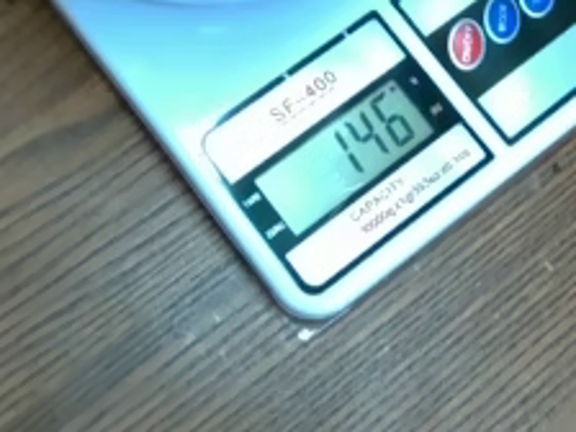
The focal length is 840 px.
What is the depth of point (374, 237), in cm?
23.2
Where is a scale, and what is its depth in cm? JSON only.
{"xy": [353, 65], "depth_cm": 24.4}
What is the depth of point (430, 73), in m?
0.245
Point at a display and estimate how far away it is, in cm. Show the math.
Location: (376, 132)
Endpoints: (275, 208), (415, 103)
Size in the image = √((415 - 275)² + (208 - 103)²) = 175 px
Real size ≈ 5.1 cm
Depth = focal length × real size / size in the image = 840 × 5.1 / 175 = 24.5 cm
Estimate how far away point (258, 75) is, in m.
0.242
